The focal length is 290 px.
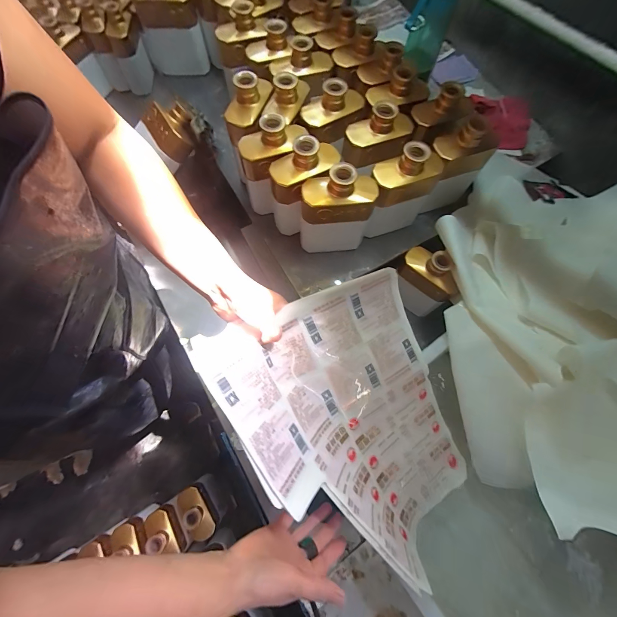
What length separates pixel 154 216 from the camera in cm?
28.5

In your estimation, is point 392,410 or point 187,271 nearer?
point 187,271

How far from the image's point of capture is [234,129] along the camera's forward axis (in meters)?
0.470

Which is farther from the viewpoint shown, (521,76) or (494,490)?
(521,76)

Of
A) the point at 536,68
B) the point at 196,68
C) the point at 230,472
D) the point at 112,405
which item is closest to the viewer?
the point at 112,405

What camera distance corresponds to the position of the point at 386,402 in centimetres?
43.6

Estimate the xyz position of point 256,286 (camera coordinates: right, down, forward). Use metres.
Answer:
(-0.061, -0.026, 0.337)

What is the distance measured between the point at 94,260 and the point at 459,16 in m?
0.783

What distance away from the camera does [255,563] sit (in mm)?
304

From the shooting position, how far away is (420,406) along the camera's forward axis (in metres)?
0.469

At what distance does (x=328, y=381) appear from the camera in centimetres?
40.1

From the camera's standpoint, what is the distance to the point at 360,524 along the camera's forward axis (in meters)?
0.349

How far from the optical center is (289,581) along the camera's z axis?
29.3 cm

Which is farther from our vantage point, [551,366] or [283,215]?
[283,215]

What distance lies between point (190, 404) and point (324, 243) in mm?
659

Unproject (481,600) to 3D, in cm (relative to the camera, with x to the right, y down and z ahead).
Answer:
(26.3, 44.4, 43.6)

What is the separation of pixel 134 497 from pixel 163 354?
44.6 centimetres

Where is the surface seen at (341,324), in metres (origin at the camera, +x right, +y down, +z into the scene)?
(0.046, 0.022, 0.404)

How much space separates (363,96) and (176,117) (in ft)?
1.098

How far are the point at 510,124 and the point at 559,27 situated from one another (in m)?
0.168

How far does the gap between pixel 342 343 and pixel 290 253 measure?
0.225 metres

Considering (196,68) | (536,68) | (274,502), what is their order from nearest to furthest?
(274,502) < (536,68) < (196,68)

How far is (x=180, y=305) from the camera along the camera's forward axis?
66.0 cm
